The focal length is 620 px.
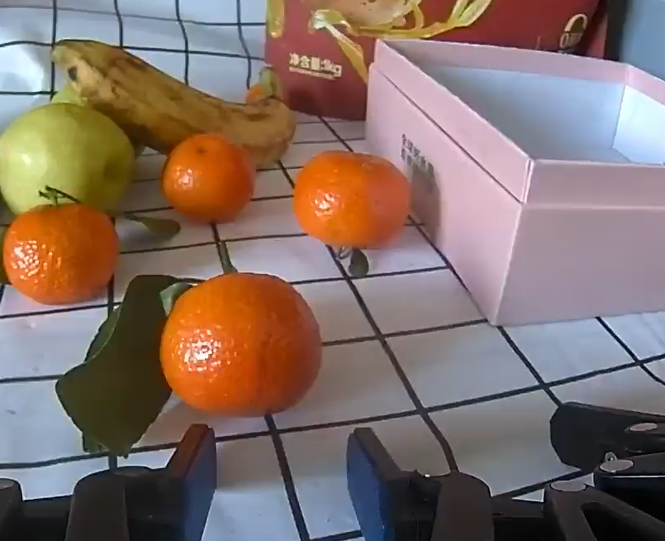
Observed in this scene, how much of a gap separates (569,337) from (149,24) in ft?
1.131

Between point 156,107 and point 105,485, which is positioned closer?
point 105,485

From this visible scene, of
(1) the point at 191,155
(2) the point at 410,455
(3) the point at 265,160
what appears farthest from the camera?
(3) the point at 265,160

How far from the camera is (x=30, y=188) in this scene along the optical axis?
0.773 feet

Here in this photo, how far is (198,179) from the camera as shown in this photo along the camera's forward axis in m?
0.262

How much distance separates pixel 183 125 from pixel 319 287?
0.106m

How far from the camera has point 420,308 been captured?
0.770ft

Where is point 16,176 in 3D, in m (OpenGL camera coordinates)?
(-0.133, 0.041, -0.237)

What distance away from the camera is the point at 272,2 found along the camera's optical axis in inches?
15.74

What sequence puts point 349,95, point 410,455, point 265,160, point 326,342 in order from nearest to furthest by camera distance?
point 410,455 → point 326,342 → point 265,160 → point 349,95

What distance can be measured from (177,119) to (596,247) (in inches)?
7.56

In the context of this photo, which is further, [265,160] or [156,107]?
[265,160]

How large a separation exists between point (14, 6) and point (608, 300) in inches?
15.84

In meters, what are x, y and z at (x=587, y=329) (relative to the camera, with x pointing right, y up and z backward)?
(0.101, -0.022, -0.230)

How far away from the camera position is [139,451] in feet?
0.538

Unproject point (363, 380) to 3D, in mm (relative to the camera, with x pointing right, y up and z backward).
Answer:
(10, -35, -198)

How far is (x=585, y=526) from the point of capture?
0.078 meters

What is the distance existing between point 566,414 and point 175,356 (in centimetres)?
11.3

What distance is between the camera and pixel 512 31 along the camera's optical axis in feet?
1.238

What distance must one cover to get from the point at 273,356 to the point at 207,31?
1.138ft

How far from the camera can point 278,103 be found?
1.138 ft

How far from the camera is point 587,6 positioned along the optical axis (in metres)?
0.375

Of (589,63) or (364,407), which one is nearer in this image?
(364,407)
